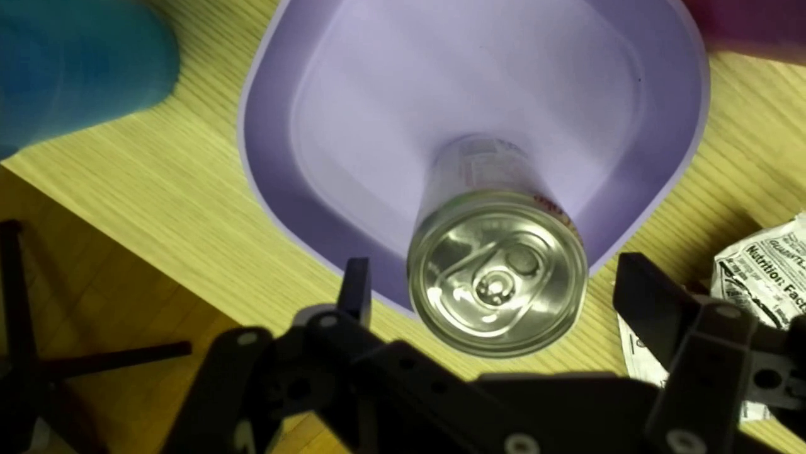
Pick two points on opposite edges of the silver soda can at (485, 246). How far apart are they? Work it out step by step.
Physical size ≈ 5.3 cm
Edges: (416, 228), (588, 274)
Apparent size = √((588 − 416)² + (274 − 228)²) = 178 px
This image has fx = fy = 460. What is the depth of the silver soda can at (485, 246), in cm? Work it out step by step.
Distance from the camera = focal length × physical size / apparent size = 460 × 5.3 / 178 = 13.7 cm
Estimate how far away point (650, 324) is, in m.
0.14
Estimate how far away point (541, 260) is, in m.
0.13
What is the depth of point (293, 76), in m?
0.23
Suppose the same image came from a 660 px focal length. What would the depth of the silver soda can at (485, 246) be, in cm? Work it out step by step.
Distance from the camera = focal length × physical size / apparent size = 660 × 5.3 / 178 = 19.7 cm
